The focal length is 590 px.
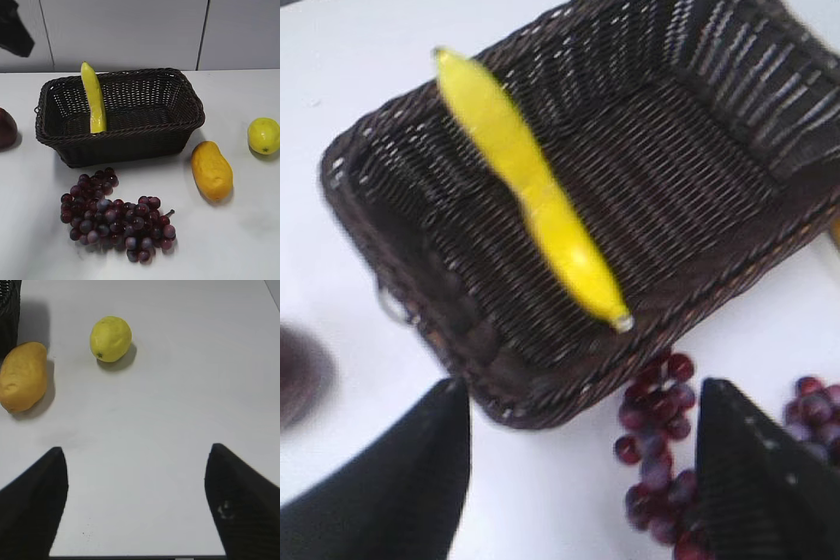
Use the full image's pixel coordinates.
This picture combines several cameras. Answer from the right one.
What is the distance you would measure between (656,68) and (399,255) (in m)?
0.241

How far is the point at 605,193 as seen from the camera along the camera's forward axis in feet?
1.327

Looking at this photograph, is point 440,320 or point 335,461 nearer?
point 440,320

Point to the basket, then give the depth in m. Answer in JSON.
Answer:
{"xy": [427, 317], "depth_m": 0.293}

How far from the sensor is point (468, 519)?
0.368 metres

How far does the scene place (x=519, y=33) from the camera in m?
0.342

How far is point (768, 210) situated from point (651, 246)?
0.078 metres

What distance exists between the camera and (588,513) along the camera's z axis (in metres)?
0.369

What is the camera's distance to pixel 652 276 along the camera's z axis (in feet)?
1.271

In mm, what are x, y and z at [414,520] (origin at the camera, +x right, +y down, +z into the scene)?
(-20, 33, 84)

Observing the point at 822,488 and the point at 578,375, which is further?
the point at 578,375

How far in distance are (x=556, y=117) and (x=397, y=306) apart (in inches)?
6.65

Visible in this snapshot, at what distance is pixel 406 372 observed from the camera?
38.6cm

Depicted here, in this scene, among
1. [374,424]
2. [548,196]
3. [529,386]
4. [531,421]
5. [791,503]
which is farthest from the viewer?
[374,424]

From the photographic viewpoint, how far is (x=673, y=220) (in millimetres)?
399

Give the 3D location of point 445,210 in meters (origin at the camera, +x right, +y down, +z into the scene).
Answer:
(-0.076, -0.047, 0.393)

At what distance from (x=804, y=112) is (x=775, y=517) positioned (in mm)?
332

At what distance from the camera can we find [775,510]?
0.080m
